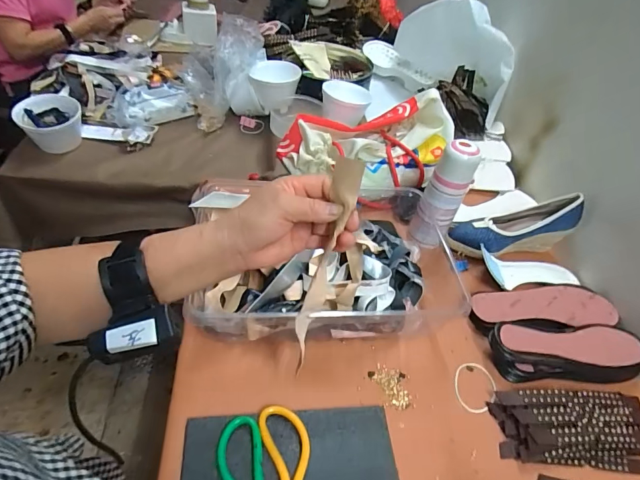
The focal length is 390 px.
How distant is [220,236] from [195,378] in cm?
27.3

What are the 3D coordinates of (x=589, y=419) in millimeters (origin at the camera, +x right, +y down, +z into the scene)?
(352, 235, 521)

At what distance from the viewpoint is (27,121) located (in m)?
0.79

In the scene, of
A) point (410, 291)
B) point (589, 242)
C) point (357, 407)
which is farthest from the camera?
point (589, 242)

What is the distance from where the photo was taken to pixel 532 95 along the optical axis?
87.5cm

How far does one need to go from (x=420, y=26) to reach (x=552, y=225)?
628 millimetres

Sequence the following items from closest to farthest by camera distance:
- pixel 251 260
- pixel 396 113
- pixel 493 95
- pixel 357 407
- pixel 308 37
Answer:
pixel 251 260
pixel 357 407
pixel 396 113
pixel 493 95
pixel 308 37

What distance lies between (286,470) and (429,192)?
46.5cm

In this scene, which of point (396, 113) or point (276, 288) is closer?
point (276, 288)

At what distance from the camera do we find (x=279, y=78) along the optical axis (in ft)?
3.02

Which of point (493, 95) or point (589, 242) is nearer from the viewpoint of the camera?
point (589, 242)

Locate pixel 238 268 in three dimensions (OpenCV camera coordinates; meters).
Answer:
(-0.072, 0.025, 0.350)

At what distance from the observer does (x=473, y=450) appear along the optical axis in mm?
503

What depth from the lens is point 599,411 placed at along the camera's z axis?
532mm

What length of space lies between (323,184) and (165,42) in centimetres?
120.4

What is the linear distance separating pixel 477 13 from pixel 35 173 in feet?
3.37

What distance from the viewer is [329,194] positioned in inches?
13.82

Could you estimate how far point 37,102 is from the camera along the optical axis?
2.806 feet

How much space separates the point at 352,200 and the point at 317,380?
0.985 feet

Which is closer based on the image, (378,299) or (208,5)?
(378,299)

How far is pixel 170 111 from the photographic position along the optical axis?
94.9 cm

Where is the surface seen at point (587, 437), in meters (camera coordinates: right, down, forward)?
(0.340, 0.251, 0.506)

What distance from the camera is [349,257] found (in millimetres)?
550
